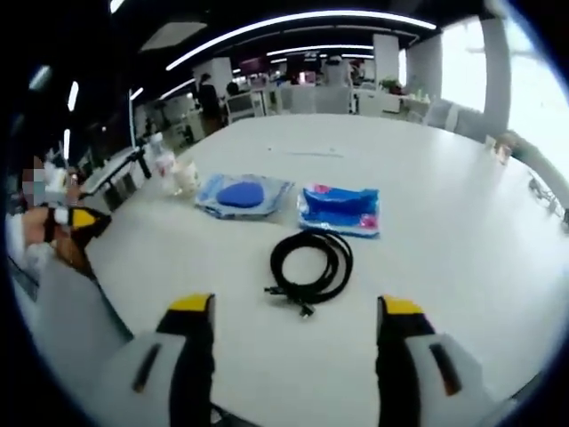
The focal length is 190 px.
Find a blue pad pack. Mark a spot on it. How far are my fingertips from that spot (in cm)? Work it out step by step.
Where the fingertips would meet: at (308, 292), depth ≈ 12.8 cm
Blue pad pack: at (348, 213), depth ≈ 29.7 cm
Forward = object depth - fingertip depth = 29.7 - 12.8 = 16.9 cm
Right of the fingertips ≈ 8.1 cm
Down from the fingertips ≈ -6.0 cm
Distance = sqrt(forward^2 + right^2 + down^2) = sqrt(16.9^2 + 8.1^2 + (-6.0)^2) = 19.7 cm
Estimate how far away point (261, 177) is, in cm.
40.1
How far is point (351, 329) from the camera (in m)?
0.169
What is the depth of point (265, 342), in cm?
16.8
